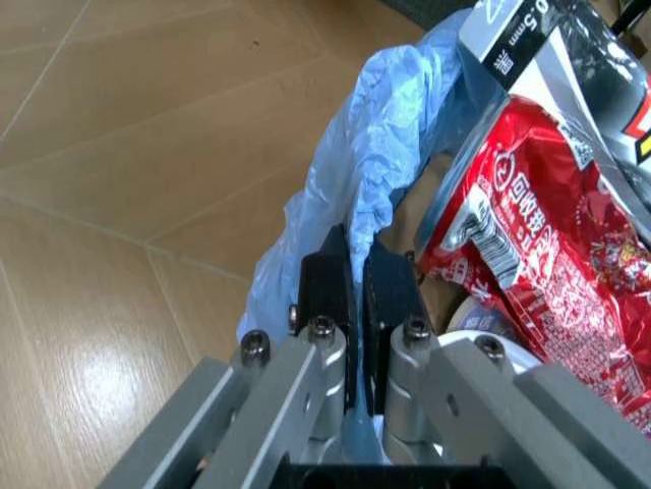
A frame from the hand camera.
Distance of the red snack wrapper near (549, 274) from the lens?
Maybe 4.1 inches.
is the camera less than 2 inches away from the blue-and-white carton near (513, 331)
I don't see a blue-and-white carton.
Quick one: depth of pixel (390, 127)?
3.9 inches from the camera.
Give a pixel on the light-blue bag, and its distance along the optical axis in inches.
(377, 152), 3.8 inches
